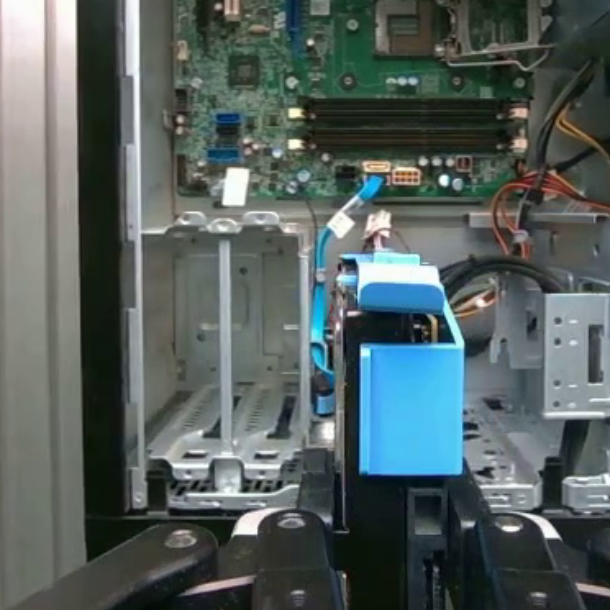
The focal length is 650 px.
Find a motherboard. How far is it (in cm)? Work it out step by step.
Position in the image: (359, 2)
Opposite edges: (176, 17), (545, 25)
Apparent size = √((545 - 176)² + (25 - 17)²) = 369 px
Physical size ≈ 24.7 cm
Distance from the camera = focal length × physical size / apparent size = 650 × 24.7 / 369 = 43.5 cm
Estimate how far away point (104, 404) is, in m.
0.296
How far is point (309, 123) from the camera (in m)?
0.443
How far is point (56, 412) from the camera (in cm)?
47.2
